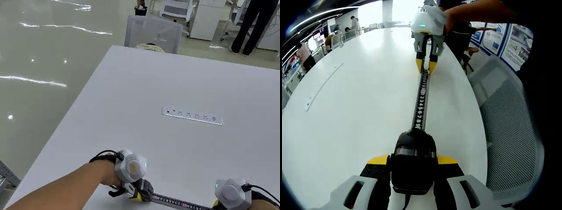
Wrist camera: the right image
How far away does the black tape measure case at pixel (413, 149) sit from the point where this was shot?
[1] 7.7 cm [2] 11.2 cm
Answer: [1]
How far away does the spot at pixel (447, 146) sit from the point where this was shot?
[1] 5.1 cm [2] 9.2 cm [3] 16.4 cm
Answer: [3]
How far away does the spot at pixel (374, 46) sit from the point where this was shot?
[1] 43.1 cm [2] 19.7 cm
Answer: [1]
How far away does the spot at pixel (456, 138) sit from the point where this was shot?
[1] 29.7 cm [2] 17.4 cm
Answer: [2]
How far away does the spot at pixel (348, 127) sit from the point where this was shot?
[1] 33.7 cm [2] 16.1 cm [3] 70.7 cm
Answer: [2]
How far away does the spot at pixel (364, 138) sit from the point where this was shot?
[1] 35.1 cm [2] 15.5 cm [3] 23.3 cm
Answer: [2]
